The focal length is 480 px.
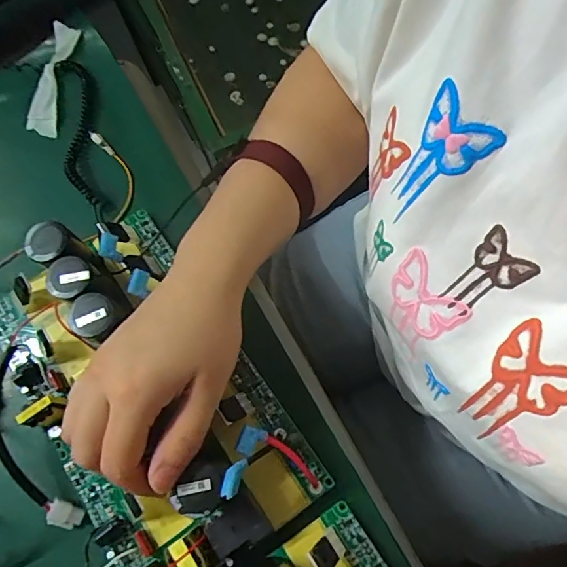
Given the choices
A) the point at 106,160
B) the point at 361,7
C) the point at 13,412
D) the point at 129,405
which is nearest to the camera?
the point at 129,405

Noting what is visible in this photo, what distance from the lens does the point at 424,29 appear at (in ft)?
0.799

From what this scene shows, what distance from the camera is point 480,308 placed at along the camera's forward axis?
0.236m

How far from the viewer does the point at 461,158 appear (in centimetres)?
22.1

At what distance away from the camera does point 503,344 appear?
0.745ft

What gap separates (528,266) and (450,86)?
8.8 centimetres

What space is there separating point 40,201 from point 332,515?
0.318 meters

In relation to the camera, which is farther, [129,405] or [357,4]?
[357,4]

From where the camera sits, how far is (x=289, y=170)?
12.90 inches

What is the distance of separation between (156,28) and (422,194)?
0.923 m

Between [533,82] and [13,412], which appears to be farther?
[13,412]

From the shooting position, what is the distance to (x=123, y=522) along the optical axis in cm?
30.1

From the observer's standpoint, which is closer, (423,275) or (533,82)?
(533,82)

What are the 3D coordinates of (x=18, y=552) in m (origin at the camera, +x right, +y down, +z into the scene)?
(-0.169, 0.171, 0.306)

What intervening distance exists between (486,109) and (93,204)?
288 millimetres

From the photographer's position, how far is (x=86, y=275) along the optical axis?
11.98 inches

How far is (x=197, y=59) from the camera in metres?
0.702

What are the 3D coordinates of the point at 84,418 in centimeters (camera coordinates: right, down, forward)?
(-10.7, 7.3, 25.8)

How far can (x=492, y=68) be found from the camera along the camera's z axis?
205 millimetres

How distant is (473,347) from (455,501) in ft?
0.847

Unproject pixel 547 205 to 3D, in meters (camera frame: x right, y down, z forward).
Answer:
(0.110, -0.033, 0.201)

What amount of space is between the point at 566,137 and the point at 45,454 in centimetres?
34.4

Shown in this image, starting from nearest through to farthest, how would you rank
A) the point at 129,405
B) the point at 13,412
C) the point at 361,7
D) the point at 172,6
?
the point at 129,405, the point at 361,7, the point at 13,412, the point at 172,6
